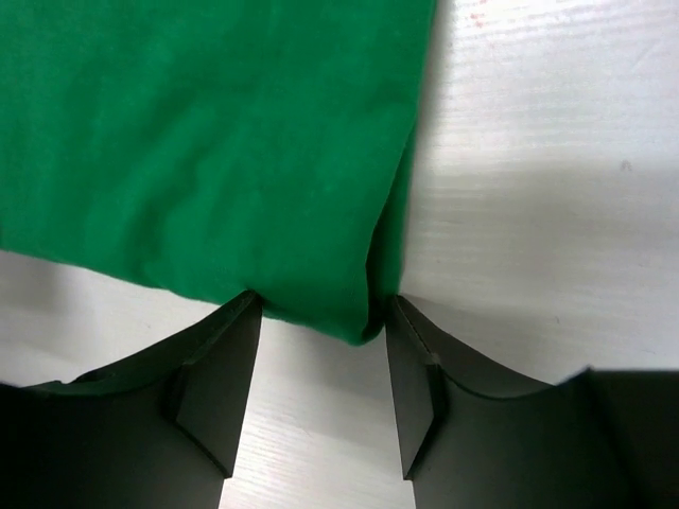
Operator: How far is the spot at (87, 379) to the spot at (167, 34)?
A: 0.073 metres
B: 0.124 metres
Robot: B
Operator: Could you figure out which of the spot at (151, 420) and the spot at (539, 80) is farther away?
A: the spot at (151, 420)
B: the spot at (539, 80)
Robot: B
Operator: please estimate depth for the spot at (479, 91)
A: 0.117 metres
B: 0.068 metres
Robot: A
